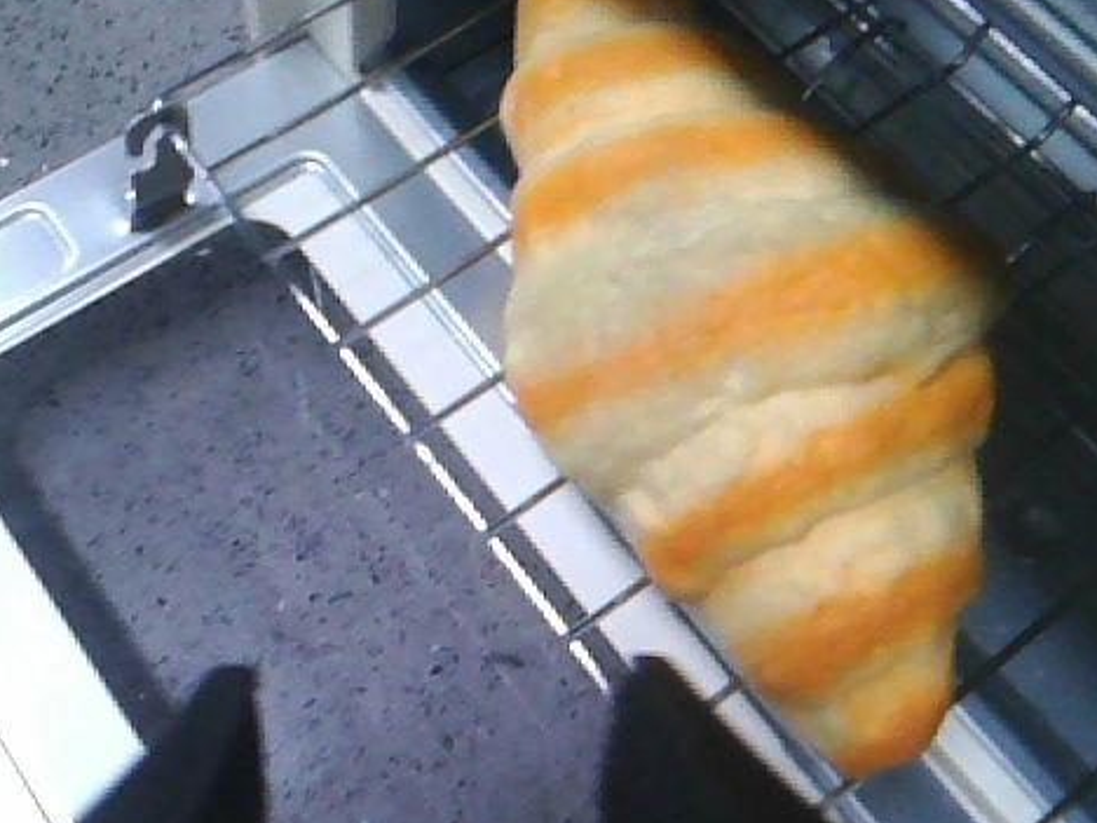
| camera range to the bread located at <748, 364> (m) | 0.167 |
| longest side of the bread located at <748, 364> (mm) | 112 |
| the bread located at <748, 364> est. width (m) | 0.065 |
